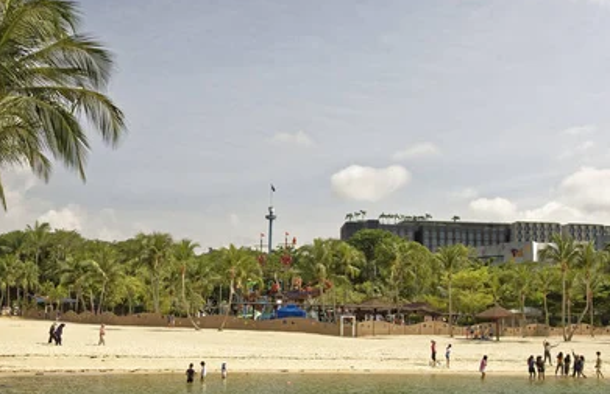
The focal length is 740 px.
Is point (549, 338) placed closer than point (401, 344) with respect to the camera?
No

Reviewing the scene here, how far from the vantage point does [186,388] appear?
104 feet

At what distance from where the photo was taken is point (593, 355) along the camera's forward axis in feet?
175

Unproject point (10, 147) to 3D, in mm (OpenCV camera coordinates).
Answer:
(-7814, -1327, 19194)

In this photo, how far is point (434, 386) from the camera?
115ft

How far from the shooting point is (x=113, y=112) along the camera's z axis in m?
18.4

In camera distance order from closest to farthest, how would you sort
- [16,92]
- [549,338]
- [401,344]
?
[16,92] → [401,344] → [549,338]

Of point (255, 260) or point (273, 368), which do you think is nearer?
point (273, 368)

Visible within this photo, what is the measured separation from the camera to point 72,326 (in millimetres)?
72871

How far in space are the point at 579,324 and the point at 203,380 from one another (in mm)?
54331

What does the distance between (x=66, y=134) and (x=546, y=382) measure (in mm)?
30679

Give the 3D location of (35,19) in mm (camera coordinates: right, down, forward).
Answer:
(-6171, -4068, 16675)

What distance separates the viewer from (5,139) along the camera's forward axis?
18719 millimetres

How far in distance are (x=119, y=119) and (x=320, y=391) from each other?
1778 cm

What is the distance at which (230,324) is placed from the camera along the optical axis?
6929cm

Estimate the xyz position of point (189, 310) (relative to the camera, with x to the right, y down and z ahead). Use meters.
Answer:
(-11.61, 11.46, 73.52)

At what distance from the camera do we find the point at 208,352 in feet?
149

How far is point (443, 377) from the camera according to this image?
39781mm

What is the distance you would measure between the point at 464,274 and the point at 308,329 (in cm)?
2064

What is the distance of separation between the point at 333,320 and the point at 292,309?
14.9 feet

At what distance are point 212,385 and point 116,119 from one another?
1814 cm

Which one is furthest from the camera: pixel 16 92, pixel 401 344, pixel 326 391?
pixel 401 344

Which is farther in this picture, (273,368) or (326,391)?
(273,368)
